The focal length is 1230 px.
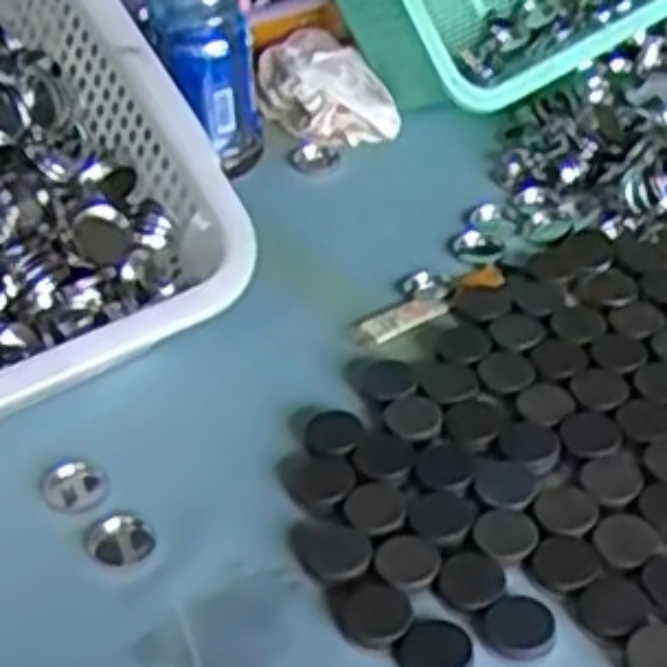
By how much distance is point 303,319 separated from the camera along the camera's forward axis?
772 mm

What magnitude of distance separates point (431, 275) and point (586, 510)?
22.6cm

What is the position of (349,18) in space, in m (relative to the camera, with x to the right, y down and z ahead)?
(0.013, -0.249, 0.988)

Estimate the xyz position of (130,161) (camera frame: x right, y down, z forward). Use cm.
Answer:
(-12.0, -10.1, 73.6)

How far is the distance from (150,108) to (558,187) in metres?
0.301

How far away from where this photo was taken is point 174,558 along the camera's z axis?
640 millimetres

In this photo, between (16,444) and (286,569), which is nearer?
(286,569)

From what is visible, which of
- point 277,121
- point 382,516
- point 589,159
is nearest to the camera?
point 382,516

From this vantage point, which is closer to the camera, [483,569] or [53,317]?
[483,569]

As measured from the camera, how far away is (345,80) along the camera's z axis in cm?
95.4

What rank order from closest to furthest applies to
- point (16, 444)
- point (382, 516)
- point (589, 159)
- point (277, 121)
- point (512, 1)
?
point (382, 516) → point (16, 444) → point (589, 159) → point (277, 121) → point (512, 1)

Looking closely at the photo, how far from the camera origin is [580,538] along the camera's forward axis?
61.6 centimetres

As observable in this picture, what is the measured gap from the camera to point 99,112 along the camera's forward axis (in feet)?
2.454

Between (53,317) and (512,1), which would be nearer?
(53,317)

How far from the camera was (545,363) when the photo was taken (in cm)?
72.3

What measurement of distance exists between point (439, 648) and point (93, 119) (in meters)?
0.383

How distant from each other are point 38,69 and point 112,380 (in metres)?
0.194

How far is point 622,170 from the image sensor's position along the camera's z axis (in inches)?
33.59

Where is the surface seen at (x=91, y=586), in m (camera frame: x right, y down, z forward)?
(-0.124, 0.130, 0.625)

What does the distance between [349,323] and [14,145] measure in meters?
0.226

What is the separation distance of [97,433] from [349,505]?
0.168 metres

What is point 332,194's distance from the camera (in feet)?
2.948

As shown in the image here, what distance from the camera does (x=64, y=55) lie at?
0.754 metres
